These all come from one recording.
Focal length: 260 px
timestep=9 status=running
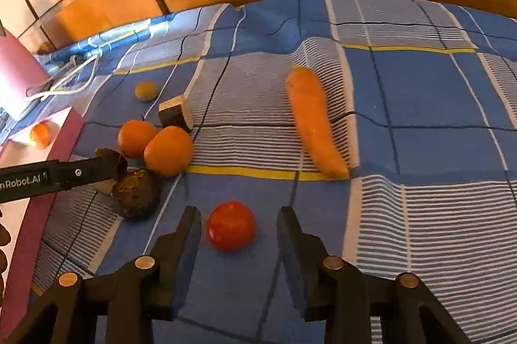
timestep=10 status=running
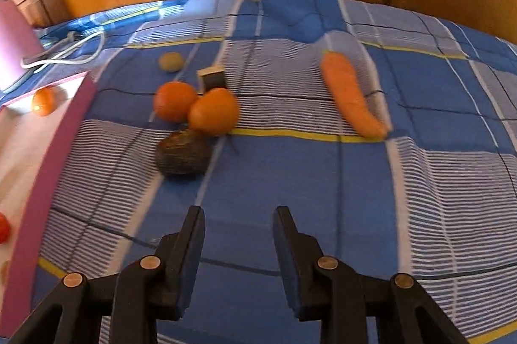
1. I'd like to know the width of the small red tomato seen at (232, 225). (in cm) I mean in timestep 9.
3.0
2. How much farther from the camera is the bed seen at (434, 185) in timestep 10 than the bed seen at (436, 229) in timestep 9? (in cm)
3.2
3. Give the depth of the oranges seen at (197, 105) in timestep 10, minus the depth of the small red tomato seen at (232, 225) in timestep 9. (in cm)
6.0
